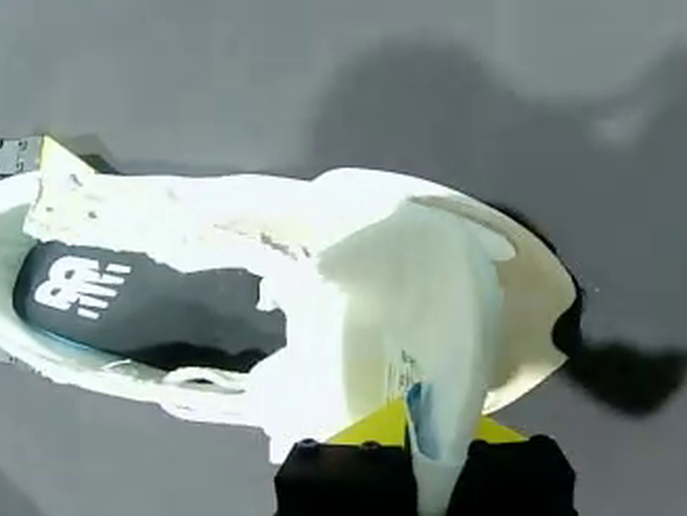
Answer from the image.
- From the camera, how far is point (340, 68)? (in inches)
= 7.9
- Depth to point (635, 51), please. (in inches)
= 6.5
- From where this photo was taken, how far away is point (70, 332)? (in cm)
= 19.0
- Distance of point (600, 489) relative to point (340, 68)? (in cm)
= 25.5
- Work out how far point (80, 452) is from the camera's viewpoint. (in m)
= 0.263
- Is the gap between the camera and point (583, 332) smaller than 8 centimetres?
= No
